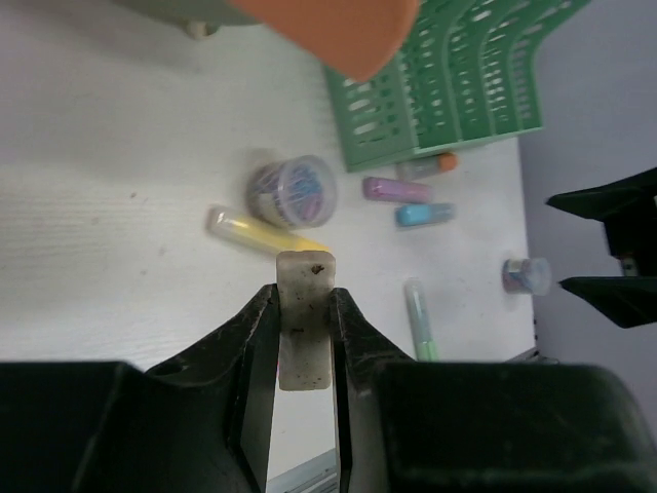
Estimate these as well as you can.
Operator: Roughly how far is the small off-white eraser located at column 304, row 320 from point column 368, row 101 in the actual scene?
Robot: Straight line: 33.4 centimeters.
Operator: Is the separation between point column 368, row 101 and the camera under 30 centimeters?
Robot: no
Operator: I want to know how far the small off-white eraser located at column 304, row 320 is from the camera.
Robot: It's roughly 14.1 centimeters from the lens.
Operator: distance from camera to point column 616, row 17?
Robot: It's 66.0 centimeters away.
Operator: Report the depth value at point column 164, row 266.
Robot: Somewhere near 29.8 centimeters.
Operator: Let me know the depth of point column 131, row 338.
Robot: It's 28.1 centimeters away.
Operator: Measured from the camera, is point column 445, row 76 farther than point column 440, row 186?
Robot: no
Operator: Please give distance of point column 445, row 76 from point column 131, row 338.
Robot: That's roughly 37.3 centimeters.
